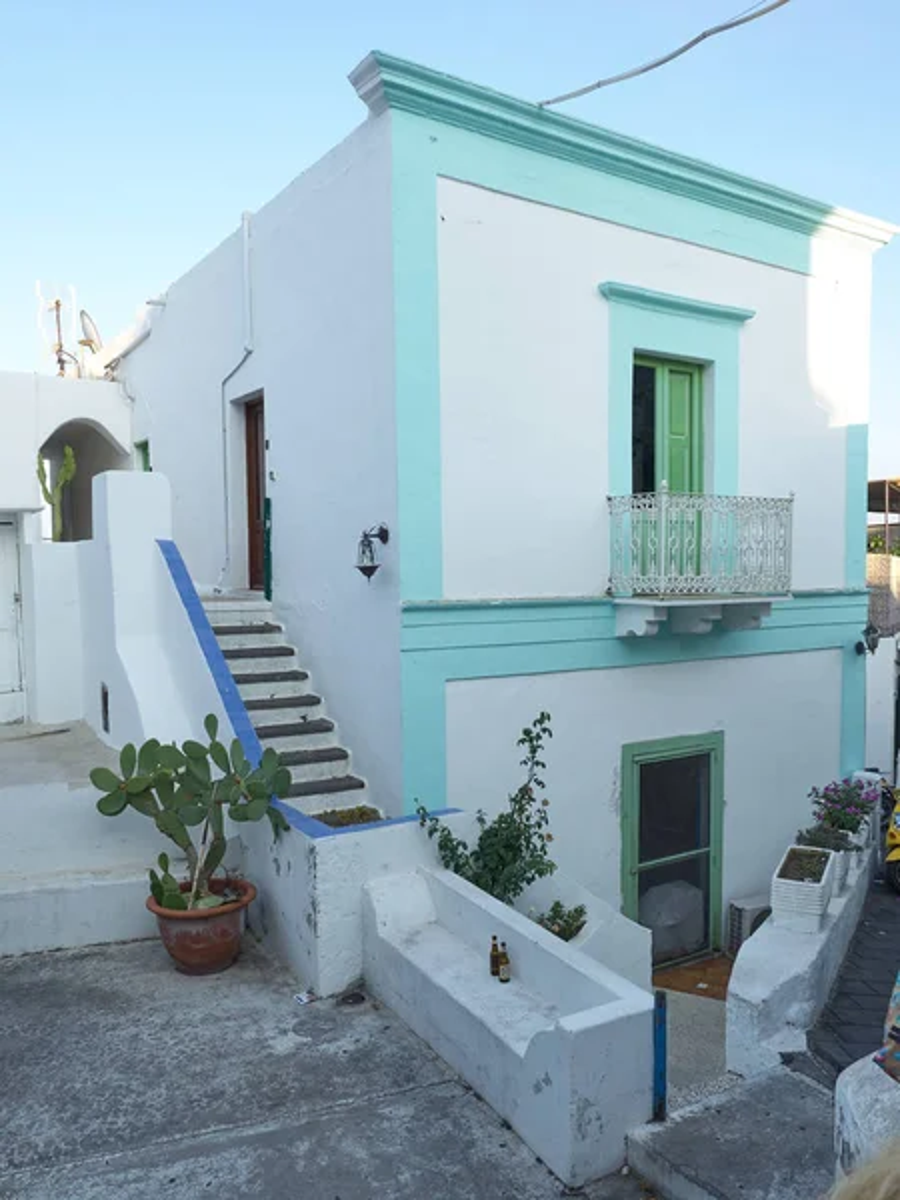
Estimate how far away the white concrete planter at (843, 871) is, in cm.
679.5
